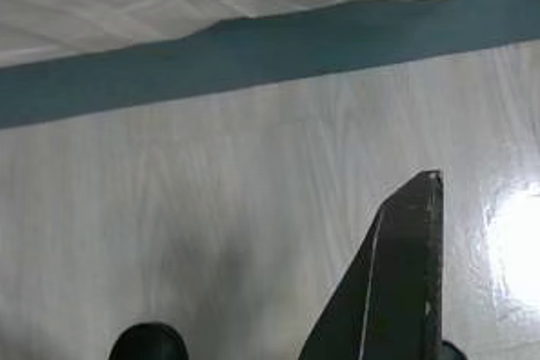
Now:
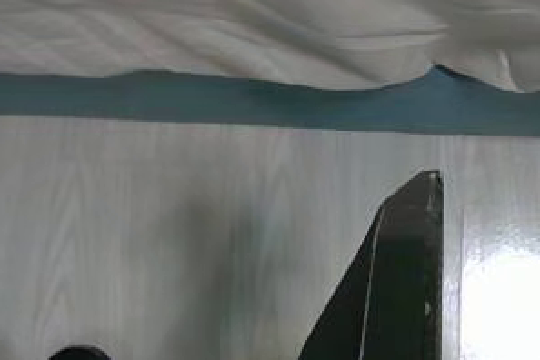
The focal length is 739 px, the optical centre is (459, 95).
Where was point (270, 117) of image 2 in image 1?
[329, 62]
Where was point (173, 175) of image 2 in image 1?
[244, 141]
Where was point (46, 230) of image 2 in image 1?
[133, 220]
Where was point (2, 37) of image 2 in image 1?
[84, 9]
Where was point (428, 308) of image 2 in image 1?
on the gripper
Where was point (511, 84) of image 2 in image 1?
out of view
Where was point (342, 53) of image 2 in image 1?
out of view
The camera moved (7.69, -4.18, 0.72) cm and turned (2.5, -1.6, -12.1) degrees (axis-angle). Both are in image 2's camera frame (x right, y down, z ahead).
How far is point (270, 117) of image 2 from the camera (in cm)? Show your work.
Match in image 1: (329, 62)
Lens distortion: small
With the camera's turn undone = (329, 62) rotated by (-2.5, 1.6, 12.1) degrees = (357, 70)
Parallax in x = 357 − 270 = 87 px
Pixels from centre = 357 − 459 = -102 px
Depth = (focal length × move right − pixels from centre × move ahead) / parallax = (739 × 7.69 − (-102) × 0.72) / 87 = (5682.91 − (-73.44)) / 87 = 5756.35 / 87 = 66.2 cm
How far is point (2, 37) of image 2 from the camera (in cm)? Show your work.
Match in image 1: (84, 9)
Lens distortion: small
With the camera's turn undone = (84, 9) rotated by (-2.5, 1.6, 12.1) degrees = (134, -31)
Parallax in x = 134 − 2 = 132 px
Pixels from centre = 134 − 459 = -325 px
Depth = (focal length × move right − pixels from centre × move ahead) / parallax = (739 × 7.69 − (-325) × 0.72) / 132 = (5682.91 − (-234)) / 132 = 5916.91 / 132 = 44.8 cm
